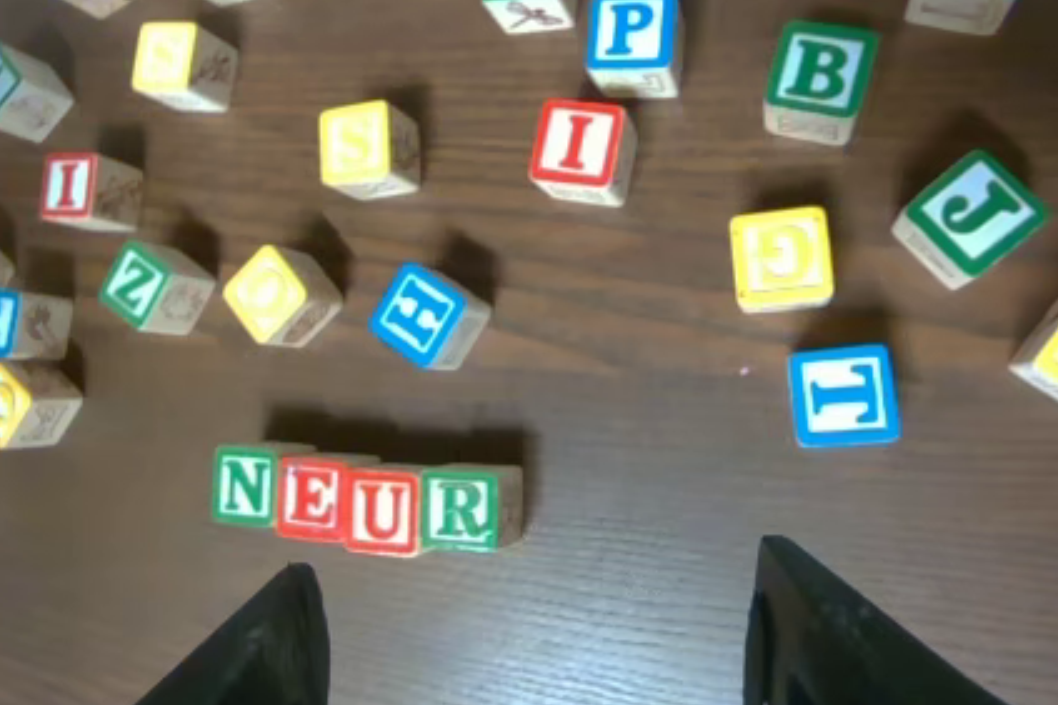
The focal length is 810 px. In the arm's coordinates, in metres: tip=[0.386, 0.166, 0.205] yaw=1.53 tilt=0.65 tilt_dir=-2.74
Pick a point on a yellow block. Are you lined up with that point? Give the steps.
Yellow block: pixel (776, 238)
Going straight down, the gripper lands at: (699, 501)
Offset right in the picture ≈ 0.030 m
Offset up in the picture ≈ 0.087 m
Picture right, in the arm's axes = (cos(yaw), sin(yaw)) = (cos(1.53), sin(1.53)) = (0.041, 0.999)
Picture up, in the arm's axes = (-sin(yaw), cos(yaw)) = (-0.999, 0.041)
Move = offset right * picture right + offset up * picture up = 0.030 * (0.041, 0.999) + 0.087 * (-0.999, 0.041) = (-0.086, 0.034) m
New position = tip + move = (0.386, 0.166) + (-0.086, 0.034) = (0.300, 0.200) m
Distance to move = sqrt((-0.086)^2 + 0.034^2) = 0.092 m
Lined up (within 0.02 m)? 0.092 >= 0.02, so no
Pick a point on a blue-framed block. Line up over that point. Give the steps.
Blue-framed block: pixel (876, 393)
Going straight down, the gripper lands at: (699, 501)
Offset right in the picture ≈ 0.059 m
Offset up in the picture ≈ 0.036 m
Picture right, in the arm's axes = (cos(yaw), sin(yaw)) = (cos(1.53), sin(1.53)) = (0.041, 0.999)
Picture up, in the arm's axes = (-sin(yaw), cos(yaw)) = (-0.999, 0.041)
Move = offset right * picture right + offset up * picture up = 0.059 * (0.041, 0.999) + 0.036 * (-0.999, 0.041) = (-0.034, 0.060) m
New position = tip + move = (0.386, 0.166) + (-0.034, 0.060) = (0.352, 0.226) m
Distance to move = sqrt((-0.034)^2 + 0.060^2) = 0.069 m
Lined up before the move (within 0.02 m)? 0.069 >= 0.02, so no
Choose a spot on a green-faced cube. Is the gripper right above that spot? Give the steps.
Green-faced cube: pixel (976, 213)
Going straight down, the gripper lands at: (699, 501)
Offset right in the picture ≈ 0.089 m
Offset up in the picture ≈ 0.091 m
Picture right, in the arm's axes = (cos(yaw), sin(yaw)) = (cos(1.53), sin(1.53)) = (0.041, 0.999)
Picture up, in the arm's axes = (-sin(yaw), cos(yaw)) = (-0.999, 0.041)
Move = offset right * picture right + offset up * picture up = 0.089 * (0.041, 0.999) + 0.091 * (-0.999, 0.041) = (-0.087, 0.093) m
New position = tip + move = (0.386, 0.166) + (-0.087, 0.093) = (0.299, 0.259) m
Distance to move = sqrt((-0.087)^2 + 0.093^2) = 0.127 m
Lined up (within 0.02 m)? 0.127 >= 0.02, so no
